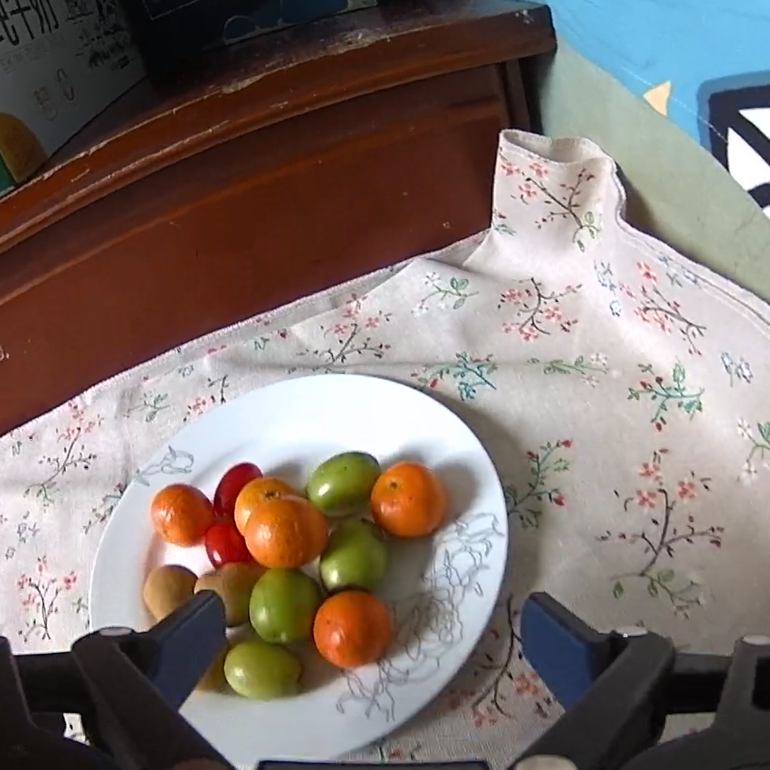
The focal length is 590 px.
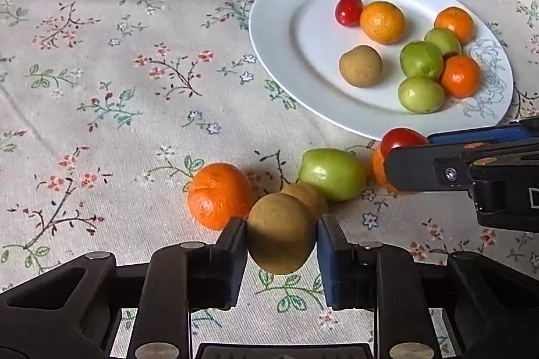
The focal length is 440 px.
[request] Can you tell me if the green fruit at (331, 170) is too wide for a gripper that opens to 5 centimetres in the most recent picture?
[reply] no
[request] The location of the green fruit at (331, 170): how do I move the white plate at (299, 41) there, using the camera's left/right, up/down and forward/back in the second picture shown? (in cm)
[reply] right 1.4; down 8.2; back 8.7
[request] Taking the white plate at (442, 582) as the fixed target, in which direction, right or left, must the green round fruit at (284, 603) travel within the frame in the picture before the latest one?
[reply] right
